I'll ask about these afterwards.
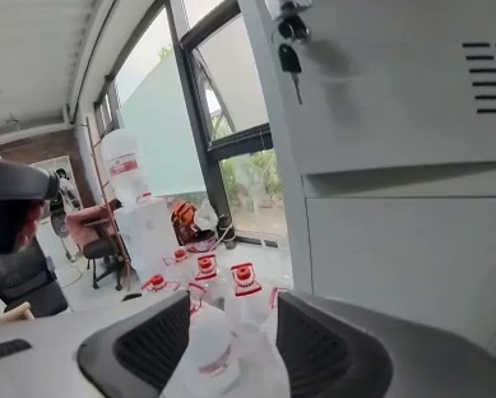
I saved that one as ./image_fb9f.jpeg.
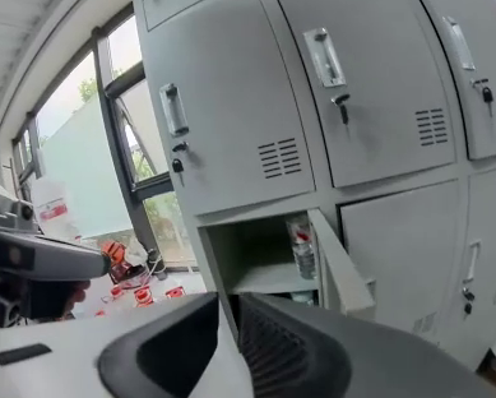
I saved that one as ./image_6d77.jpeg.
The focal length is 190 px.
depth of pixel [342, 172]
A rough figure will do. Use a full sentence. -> Measured from the camera, pixel [342, 172] is 32 centimeters away.
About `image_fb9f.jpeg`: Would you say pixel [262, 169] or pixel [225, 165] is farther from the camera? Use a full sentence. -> Of pixel [262, 169] and pixel [225, 165], the one with the larger depth is pixel [225, 165].
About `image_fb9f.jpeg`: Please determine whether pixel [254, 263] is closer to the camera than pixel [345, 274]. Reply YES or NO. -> NO
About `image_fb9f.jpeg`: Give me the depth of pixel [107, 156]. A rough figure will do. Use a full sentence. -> The scene depth at pixel [107, 156] is 101 centimeters.
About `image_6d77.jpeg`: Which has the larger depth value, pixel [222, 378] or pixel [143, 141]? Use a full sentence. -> Between pixel [222, 378] and pixel [143, 141], the one lying at greater depth is pixel [143, 141].
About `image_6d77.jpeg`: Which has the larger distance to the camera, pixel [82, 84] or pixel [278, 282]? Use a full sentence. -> Comparing pixel [82, 84] with pixel [278, 282], the object at greater depth is pixel [82, 84].
